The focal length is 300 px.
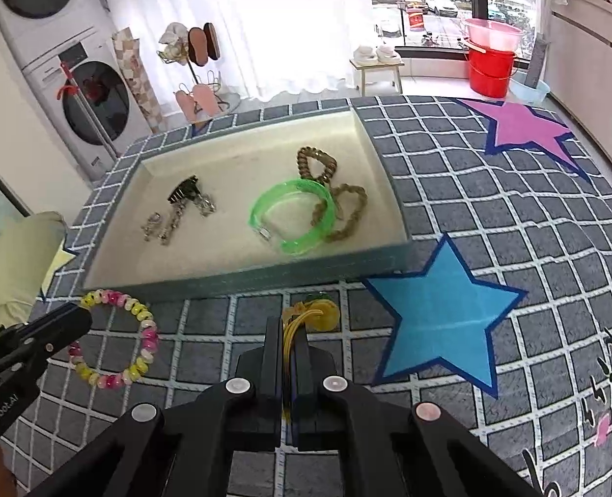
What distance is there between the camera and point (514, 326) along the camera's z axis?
17.8 centimetres

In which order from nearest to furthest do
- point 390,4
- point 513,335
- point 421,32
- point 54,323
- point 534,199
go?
1. point 54,323
2. point 513,335
3. point 534,199
4. point 390,4
5. point 421,32

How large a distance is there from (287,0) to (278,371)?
182.2 centimetres

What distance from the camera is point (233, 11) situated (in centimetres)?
129.9

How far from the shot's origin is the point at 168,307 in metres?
0.239

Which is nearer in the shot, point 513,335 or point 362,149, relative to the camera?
point 513,335

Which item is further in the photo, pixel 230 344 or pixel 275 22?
pixel 275 22

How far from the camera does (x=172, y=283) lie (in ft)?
0.705

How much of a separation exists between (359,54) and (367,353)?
5.494 feet

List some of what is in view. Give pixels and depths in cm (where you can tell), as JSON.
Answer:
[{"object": "shallow cream-lined tray", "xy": [211, 281], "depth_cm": 21.4}, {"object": "bronze chain", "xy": [317, 165]}, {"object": "blue star", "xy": [442, 313], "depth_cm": 19.8}, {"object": "pink star", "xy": [526, 126], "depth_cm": 31.7}, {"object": "yellow corded pendant", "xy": [322, 313], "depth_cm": 12.9}, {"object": "black clip", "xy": [184, 193], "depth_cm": 30.9}]

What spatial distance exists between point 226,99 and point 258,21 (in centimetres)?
57.5

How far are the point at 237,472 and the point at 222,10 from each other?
1.945m

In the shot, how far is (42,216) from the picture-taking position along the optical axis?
49.9 cm

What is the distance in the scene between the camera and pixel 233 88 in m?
1.724

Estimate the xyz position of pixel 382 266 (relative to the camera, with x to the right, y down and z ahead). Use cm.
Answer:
(5.7, 1.3, 21.7)

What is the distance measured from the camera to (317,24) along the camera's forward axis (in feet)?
4.484

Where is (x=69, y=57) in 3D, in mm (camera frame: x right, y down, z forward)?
(-1142, -962, 918)

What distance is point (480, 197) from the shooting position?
25.6 cm
